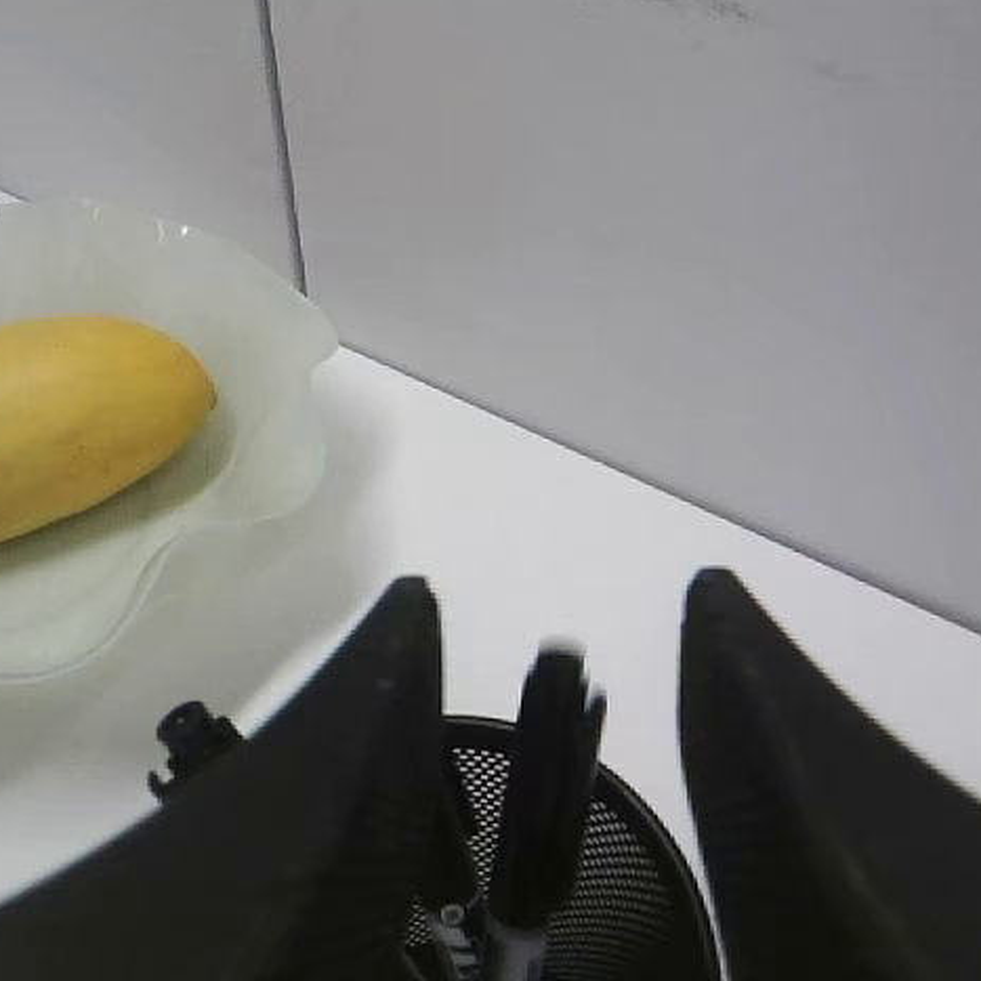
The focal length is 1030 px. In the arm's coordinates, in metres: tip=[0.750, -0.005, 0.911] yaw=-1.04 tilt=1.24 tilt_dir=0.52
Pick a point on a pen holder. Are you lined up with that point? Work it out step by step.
Pen holder: pixel (631, 923)
Spot straight below the gripper: (543, 924)
Gap right in the picture ≈ 0.015 m
Gap up in the picture ≈ -0.003 m
Picture right, in the arm's axes = (cos(yaw), sin(yaw)) = (cos(-1.04), sin(-1.04)) = (0.506, -0.862)
Picture up, in the arm's axes = (-sin(yaw), cos(yaw)) = (0.862, 0.506)
Move = gap right × picture right + gap up × picture up = 0.015 × (0.506, -0.862) + (-0.003) × (0.862, 0.506) = (0.005, -0.014) m
Target = tip + move = (0.750, -0.005) + (0.005, -0.014) = (0.755, -0.019) m
Distance to move = √(0.005² + (-0.014)²) = 0.015 m
Lined up (within 0.02 m)? 0.015 < 0.02, so yes
